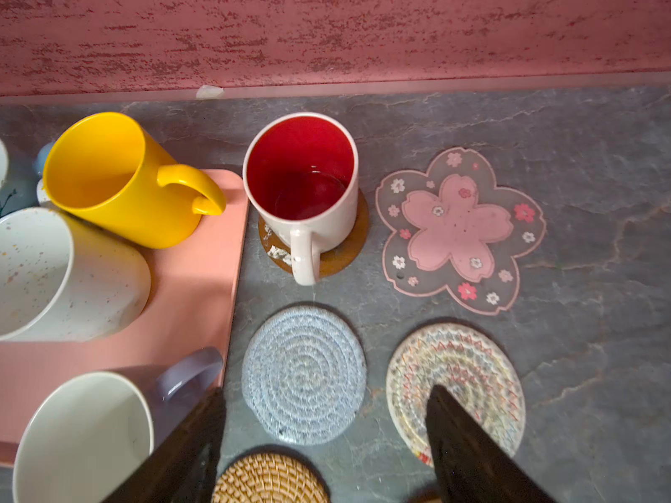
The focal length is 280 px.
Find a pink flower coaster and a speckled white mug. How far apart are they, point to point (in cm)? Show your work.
Pink flower coaster: at (465, 224), depth: about 27.0 cm
Speckled white mug: at (51, 281), depth: about 25.6 cm
Difference in the image plane: about 38.5 cm
Depth difference = 27.0 - 25.6 = 1.4 cm
Total distance = sqrt(difference in the image plane^2 + depth difference^2) = sqrt(38.5^2 + 1.4^2) = 38.5 cm
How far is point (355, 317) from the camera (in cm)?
26.0
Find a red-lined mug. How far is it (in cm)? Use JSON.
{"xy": [300, 164], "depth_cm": 26.5}
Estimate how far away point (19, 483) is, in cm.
16.7
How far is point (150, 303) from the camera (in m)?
0.278
